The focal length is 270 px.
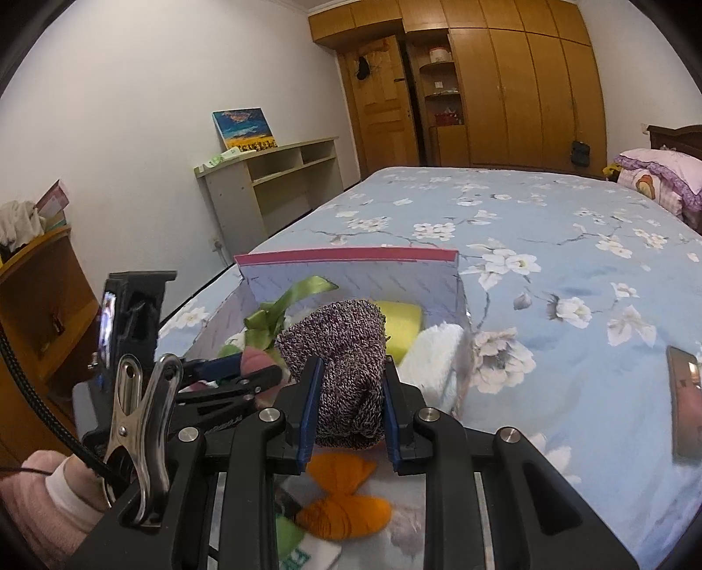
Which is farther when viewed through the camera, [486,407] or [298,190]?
[298,190]

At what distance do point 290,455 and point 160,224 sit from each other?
5.106 feet

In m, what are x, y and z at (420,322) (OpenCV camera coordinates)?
(0.071, 0.028, 0.271)

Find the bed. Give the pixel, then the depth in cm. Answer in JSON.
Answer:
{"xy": [549, 246], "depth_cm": 40.0}

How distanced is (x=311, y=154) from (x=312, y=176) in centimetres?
23.9

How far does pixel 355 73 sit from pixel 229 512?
377.2cm

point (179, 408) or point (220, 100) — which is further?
point (220, 100)

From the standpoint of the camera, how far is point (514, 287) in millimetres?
307

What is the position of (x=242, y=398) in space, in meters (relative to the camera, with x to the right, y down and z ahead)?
(-0.071, 0.068, 0.159)

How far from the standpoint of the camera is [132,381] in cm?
9.7

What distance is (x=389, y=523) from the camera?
13.8cm

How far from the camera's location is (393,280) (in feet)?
0.946

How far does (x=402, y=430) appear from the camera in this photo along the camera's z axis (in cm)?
7.0

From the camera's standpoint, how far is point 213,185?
4.436 feet

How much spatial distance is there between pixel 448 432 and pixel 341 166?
3.267m

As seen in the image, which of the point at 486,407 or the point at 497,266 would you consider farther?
the point at 497,266

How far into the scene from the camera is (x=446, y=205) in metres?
0.639

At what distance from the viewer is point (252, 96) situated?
1.556m
